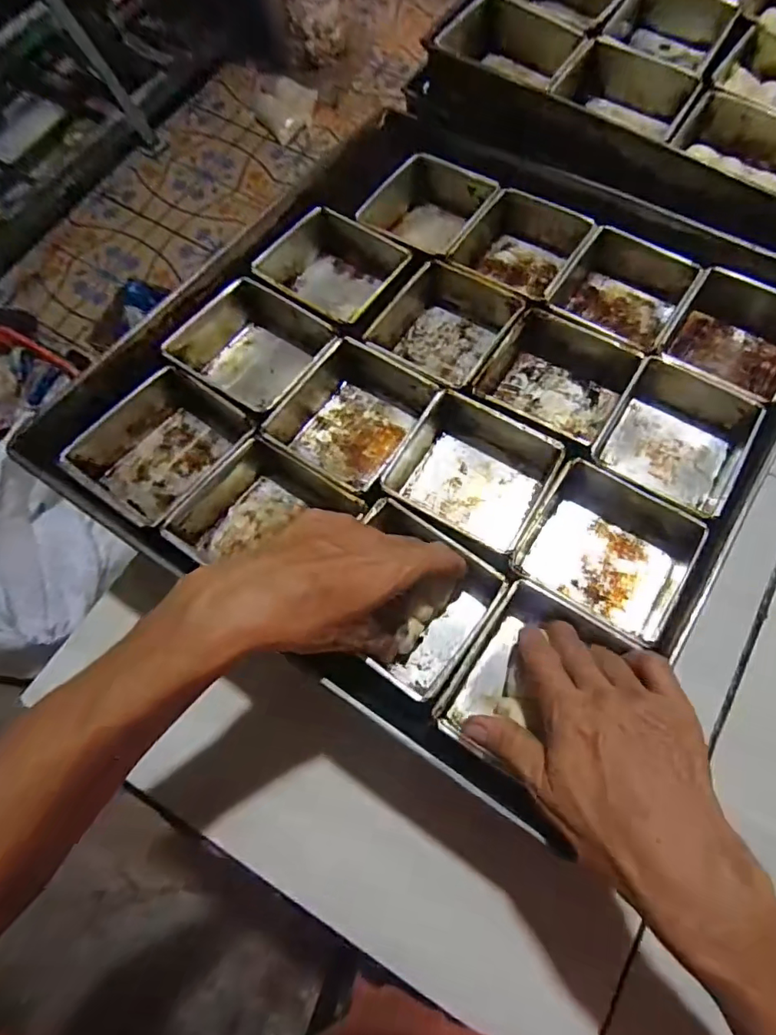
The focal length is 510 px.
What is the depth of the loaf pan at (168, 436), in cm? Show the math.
Edges: (100, 499), (210, 390)
Actual span ≈ 12.3 cm
Apparent span = sqrt((210 - 100)^2 + (499 - 390)^2) = 155 px
Distance = focal length * actual span / apparent span = 510 * 12.3 / 155 = 40.5 cm
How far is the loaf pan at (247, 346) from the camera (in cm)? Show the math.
Edges: (284, 297), (206, 385)
Actual span ≈ 10.2 cm
Apparent span = sqrt((284 - 206)^2 + (385 - 297)^2) = 118 px
Distance = focal length * actual span / apparent span = 510 * 10.2 / 118 = 44.1 cm
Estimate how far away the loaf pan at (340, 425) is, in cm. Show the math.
Edges: (387, 358), (312, 466)
Actual span ≈ 10.7 cm
Apparent span = sqrt((387 - 312)^2 + (466 - 358)^2) = 131 px
Distance = focal length * actual span / apparent span = 510 * 10.7 / 131 = 41.7 cm
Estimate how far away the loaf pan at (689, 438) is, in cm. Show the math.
Edges: (620, 411), (739, 471)
Actual span ≈ 10.5 cm
Apparent span = sqrt((739 - 620)^2 + (471 - 411)^2) = 133 px
Distance = focal length * actual span / apparent span = 510 * 10.5 / 133 = 40.3 cm
